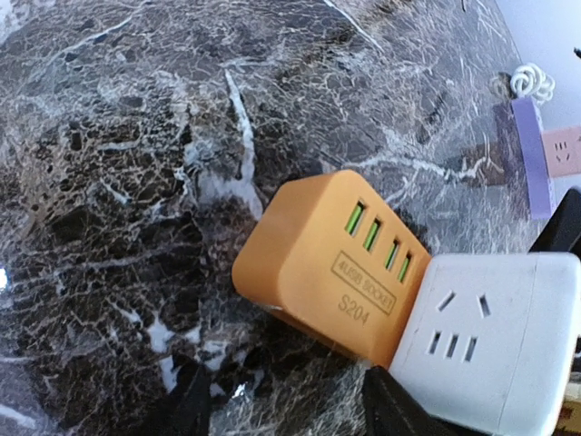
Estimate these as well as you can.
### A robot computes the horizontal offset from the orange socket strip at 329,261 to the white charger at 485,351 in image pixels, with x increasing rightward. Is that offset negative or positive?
positive

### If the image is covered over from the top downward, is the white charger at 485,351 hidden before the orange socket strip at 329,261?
no

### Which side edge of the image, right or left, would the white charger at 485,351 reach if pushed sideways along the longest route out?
left

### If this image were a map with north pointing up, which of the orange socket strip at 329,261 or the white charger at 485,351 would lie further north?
the orange socket strip

